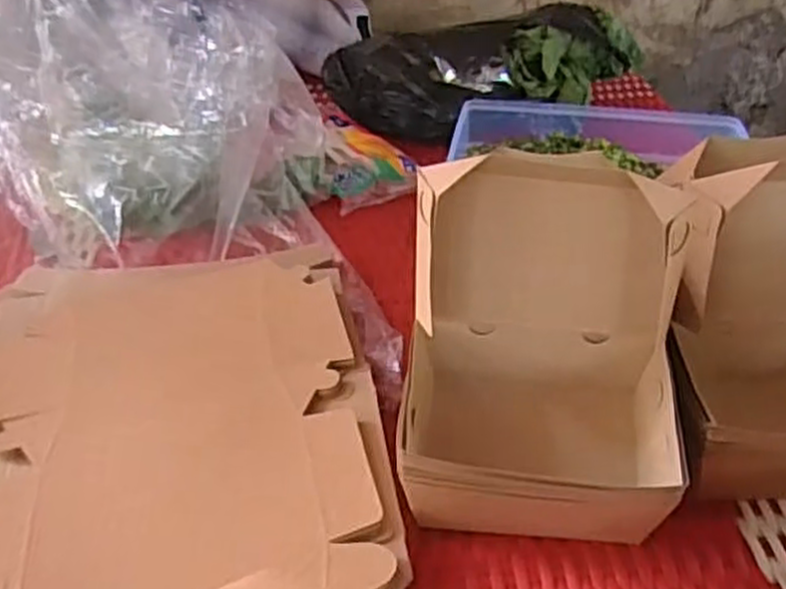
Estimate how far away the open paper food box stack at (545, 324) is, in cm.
39.3
